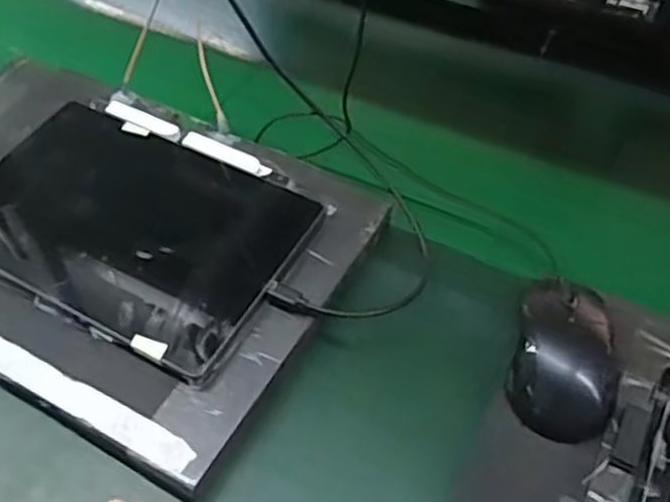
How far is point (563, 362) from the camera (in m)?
0.45
